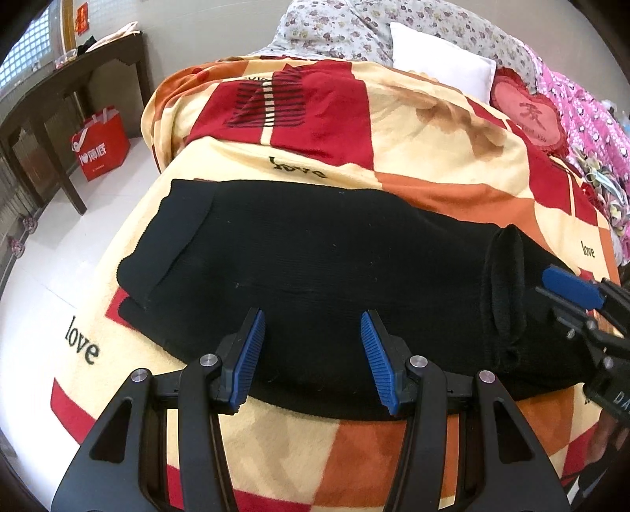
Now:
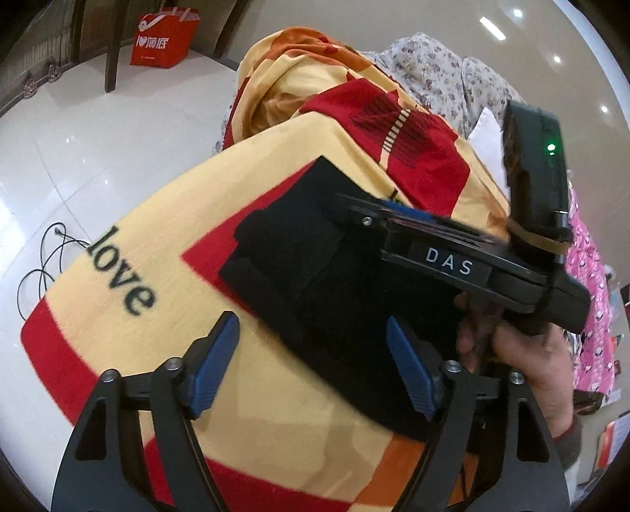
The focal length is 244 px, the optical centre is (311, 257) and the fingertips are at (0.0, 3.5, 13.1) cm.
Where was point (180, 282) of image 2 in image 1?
[108, 332]
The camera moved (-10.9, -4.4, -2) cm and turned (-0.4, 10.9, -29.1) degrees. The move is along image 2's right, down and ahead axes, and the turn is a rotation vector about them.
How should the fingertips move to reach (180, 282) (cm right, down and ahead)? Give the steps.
In image 1: (108, 332)
Lens distortion: too large to triangulate
Depth by eye ~ 11.5 cm
Right of the camera ~ -6.9 cm
Down from the camera ~ 1.3 cm
From the fingertips = (right, down, depth) - fingertips = (-6.9, 1.3, 11.5) - (0.0, 3.5, 13.1) = (-6.9, -2.2, -1.6) cm
If I closed now, would that point be between the fingertips? no
